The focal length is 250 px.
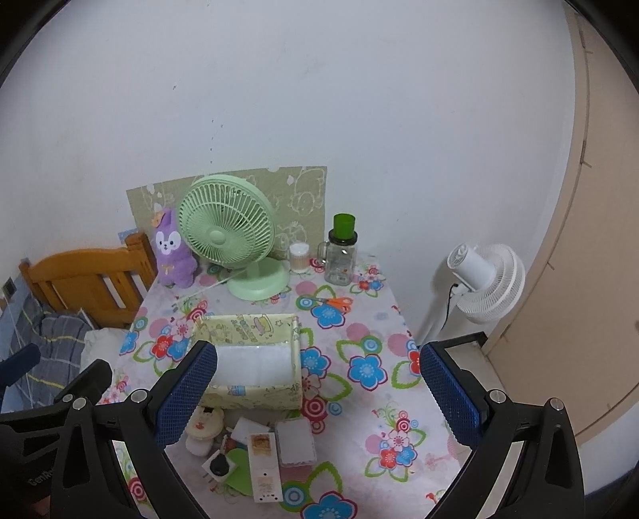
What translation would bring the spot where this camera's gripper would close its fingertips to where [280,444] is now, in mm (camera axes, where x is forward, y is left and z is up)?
(191, 61, -235)

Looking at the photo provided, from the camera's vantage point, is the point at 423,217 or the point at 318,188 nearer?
the point at 318,188

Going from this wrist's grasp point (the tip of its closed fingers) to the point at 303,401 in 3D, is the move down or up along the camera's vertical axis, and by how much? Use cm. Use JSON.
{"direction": "down", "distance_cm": 20.0}

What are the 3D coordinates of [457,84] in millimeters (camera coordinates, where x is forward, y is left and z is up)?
(459, -399, 542)

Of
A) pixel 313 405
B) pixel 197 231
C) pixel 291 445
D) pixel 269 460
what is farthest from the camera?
pixel 197 231

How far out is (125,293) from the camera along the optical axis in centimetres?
72.7

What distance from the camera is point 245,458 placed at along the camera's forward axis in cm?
30.8

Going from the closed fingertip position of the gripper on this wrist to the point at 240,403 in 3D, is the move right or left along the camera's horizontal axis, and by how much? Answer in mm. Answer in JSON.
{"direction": "left", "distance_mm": 130}

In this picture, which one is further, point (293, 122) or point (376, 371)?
point (293, 122)

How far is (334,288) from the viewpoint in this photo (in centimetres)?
65.8

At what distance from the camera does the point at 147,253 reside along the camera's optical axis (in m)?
0.65

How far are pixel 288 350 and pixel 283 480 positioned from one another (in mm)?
266

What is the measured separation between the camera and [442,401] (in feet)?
0.27

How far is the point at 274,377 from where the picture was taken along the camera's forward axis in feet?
1.44

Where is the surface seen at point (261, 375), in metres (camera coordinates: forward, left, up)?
(0.442, 0.110, -0.198)

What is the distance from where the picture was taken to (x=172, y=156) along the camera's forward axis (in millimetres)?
521

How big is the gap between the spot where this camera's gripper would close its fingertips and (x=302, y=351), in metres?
0.39

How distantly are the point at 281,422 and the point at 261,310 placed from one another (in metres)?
0.30

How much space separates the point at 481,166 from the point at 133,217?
1.14 metres

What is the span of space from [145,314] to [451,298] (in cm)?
96.1

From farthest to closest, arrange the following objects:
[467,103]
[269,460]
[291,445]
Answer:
[467,103] → [291,445] → [269,460]

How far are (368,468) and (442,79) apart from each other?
908 millimetres

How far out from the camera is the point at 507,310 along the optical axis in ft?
1.96

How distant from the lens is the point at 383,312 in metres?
0.59

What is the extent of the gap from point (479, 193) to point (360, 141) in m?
0.47

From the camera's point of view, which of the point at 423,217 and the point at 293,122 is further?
the point at 423,217

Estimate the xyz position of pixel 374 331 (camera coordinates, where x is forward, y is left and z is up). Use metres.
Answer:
(0.544, -0.129, -0.133)
